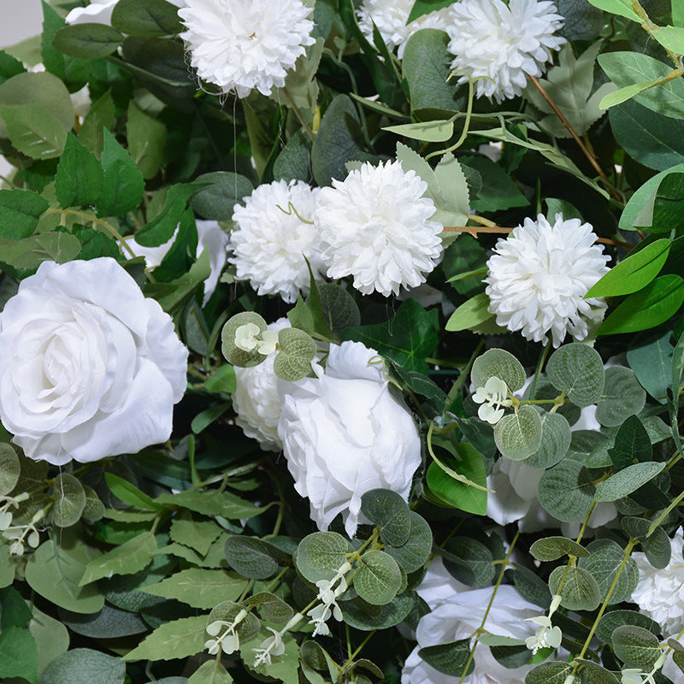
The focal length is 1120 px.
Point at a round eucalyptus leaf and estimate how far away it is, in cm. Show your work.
Position in the image: (577, 373)
Endpoints: (560, 347), (595, 402)
Apparent size = sqrt((595 - 560)**2 + (402 - 347)**2) = 65 px
Real size ~ 2.7 cm
Distance from the camera = focal length * real size / apparent size = 1120 * 2.7 / 65 = 46.5 cm
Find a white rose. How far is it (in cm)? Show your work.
Position in the image: (346, 436)
Endpoints: (343, 342), (350, 535)
Apparent size = sqrt((350 - 343)**2 + (535 - 342)**2) = 193 px
Real size ~ 8.2 cm
Distance from the camera = focal length * real size / apparent size = 1120 * 8.2 / 193 = 47.6 cm
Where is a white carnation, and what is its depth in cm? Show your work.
Position in the image: (379, 228)
Endpoints: (351, 172), (408, 286)
Apparent size = sqrt((408 - 351)**2 + (286 - 172)**2) = 127 px
Real size ~ 5.3 cm
Distance from the camera = focal length * real size / apparent size = 1120 * 5.3 / 127 = 46.7 cm
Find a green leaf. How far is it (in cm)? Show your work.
Position in the image: (199, 587)
Endpoints: (142, 589), (246, 585)
Apparent size = sqrt((246 - 142)**2 + (589 - 585)**2) = 104 px
Real size ~ 4.8 cm
Distance from the camera = focal length * real size / apparent size = 1120 * 4.8 / 104 = 51.7 cm
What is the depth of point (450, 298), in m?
0.519
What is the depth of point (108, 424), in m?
0.475
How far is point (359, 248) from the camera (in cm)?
46.0
